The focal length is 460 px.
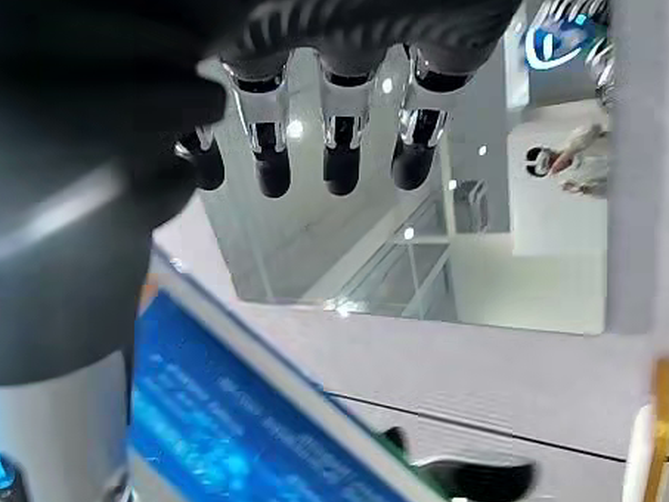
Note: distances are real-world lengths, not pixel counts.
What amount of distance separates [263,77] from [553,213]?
19.26 inches

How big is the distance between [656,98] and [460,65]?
1.447 ft

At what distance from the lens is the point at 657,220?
0.504 m

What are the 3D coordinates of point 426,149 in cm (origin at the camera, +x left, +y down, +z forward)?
(-3.4, -3.8, 18.3)

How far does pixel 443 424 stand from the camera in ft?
2.526

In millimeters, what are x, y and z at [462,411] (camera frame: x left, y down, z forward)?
(-205, 257, 741)

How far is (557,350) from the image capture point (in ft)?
2.025

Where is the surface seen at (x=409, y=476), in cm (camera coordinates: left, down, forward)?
(-2.6, 7.9, 15.9)

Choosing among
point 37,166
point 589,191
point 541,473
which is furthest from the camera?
point 541,473

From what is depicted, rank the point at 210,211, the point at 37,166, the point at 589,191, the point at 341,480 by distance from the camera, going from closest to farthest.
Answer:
the point at 37,166 → the point at 341,480 → the point at 589,191 → the point at 210,211

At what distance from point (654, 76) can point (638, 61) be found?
2.0cm

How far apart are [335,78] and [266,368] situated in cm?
9.9

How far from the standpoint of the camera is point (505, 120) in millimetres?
542

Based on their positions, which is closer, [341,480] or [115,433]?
[115,433]

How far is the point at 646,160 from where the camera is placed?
49.0 centimetres

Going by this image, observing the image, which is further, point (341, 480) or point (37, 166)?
point (341, 480)

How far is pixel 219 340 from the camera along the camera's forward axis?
162 mm

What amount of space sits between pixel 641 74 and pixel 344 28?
0.481m

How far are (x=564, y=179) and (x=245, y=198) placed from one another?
1.589 ft

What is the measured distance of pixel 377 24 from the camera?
0.092 m

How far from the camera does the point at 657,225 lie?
1.661 ft

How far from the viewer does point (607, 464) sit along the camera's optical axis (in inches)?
25.13

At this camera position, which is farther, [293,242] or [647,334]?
[293,242]
